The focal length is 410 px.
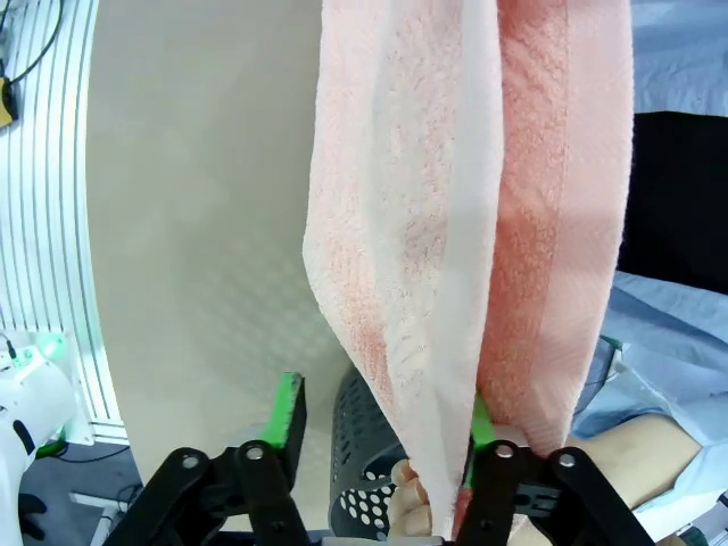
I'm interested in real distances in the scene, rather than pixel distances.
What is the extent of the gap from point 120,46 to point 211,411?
475 mm

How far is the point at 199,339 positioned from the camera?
473mm

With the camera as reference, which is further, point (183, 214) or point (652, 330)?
point (183, 214)

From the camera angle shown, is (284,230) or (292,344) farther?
(292,344)

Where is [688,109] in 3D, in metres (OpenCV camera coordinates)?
(0.334, -0.179, 0.305)

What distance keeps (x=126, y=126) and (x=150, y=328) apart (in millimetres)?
244

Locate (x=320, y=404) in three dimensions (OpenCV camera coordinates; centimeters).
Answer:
(-6.2, 16.2, 52.4)

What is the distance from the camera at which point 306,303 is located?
1.583 feet

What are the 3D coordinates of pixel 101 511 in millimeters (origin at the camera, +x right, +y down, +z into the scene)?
(-1376, 1191, 1571)

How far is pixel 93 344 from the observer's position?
591 millimetres

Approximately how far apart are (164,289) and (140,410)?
18.5 cm

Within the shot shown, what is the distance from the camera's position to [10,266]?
526 millimetres

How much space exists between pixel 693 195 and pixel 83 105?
805 mm

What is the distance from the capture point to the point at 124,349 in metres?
0.46

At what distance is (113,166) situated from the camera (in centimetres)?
39.8

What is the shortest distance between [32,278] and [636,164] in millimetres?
901

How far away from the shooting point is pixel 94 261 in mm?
423

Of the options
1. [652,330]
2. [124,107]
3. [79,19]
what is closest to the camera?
[652,330]

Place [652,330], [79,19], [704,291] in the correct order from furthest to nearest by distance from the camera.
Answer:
[79,19]
[652,330]
[704,291]

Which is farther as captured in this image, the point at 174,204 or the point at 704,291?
the point at 174,204

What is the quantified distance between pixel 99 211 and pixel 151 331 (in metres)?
0.16

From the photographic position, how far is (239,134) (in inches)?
16.38

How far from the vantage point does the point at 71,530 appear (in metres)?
1.59
